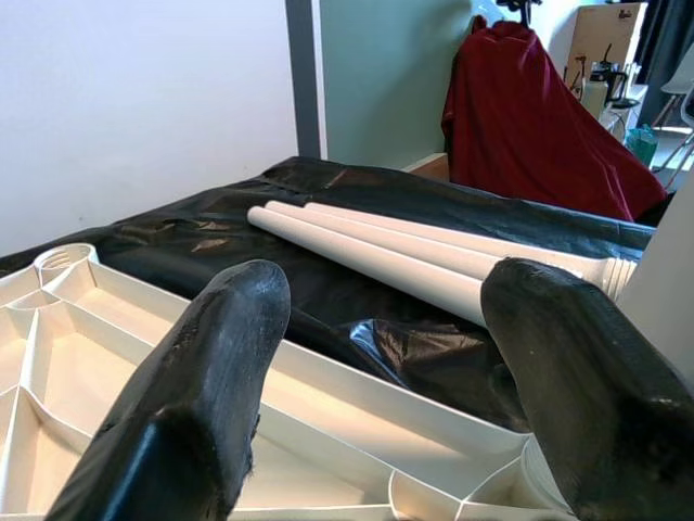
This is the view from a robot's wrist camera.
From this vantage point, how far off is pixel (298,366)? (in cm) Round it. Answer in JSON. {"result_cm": 29}
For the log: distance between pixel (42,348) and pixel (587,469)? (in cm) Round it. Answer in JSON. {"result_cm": 35}
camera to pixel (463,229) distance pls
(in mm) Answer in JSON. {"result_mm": 530}
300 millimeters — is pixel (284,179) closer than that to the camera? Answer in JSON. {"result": false}
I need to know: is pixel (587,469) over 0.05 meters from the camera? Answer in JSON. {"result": true}
